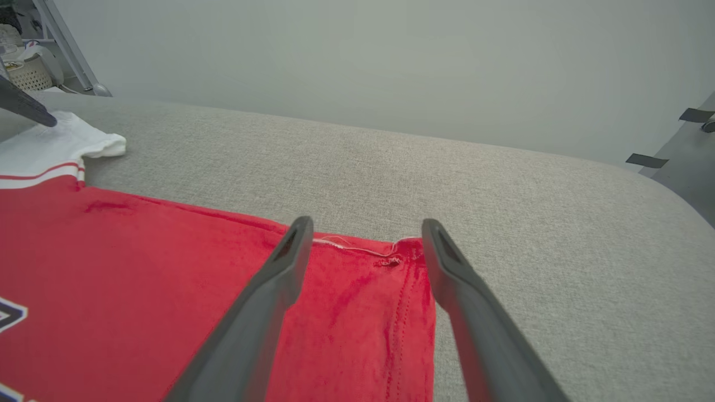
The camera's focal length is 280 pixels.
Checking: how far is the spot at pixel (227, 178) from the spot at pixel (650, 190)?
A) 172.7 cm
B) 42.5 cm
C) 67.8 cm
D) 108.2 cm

B

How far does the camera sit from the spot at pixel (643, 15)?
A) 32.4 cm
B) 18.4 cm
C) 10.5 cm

A

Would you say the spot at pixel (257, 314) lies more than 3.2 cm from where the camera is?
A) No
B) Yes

B

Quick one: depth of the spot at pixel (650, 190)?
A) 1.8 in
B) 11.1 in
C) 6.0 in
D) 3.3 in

B

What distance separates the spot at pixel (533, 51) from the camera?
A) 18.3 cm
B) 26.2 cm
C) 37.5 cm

C

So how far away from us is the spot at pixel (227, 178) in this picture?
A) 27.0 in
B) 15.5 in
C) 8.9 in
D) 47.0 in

C

